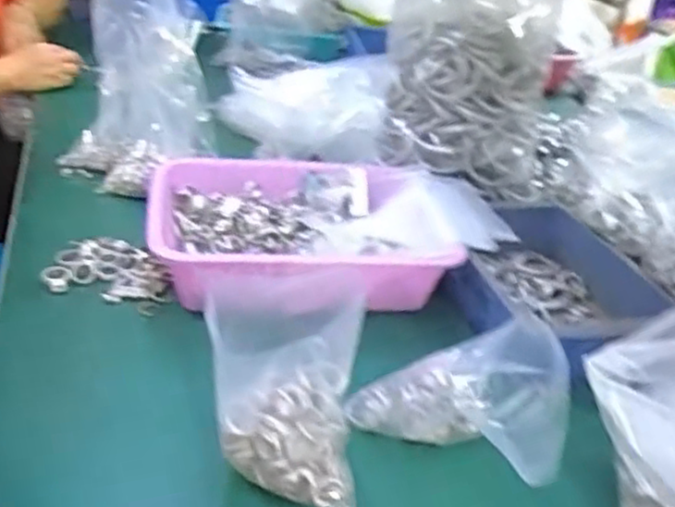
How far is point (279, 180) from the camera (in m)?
0.710
